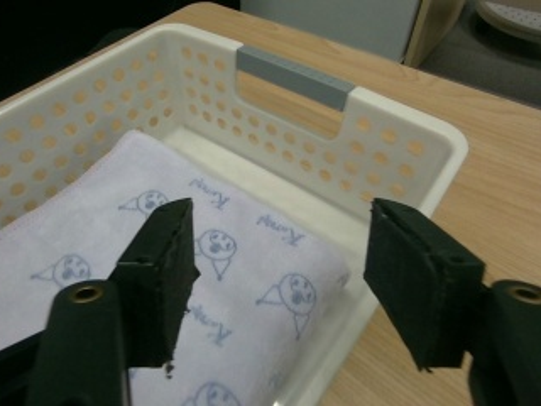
[request] The grey handle is the target. Which way does the white basket at <156, 87> have to move in the image to reach it, right or left?
[reply] Right
[request] Given a 3 centimeters finger opening, is the grey handle too wide? True or false?
[reply] False
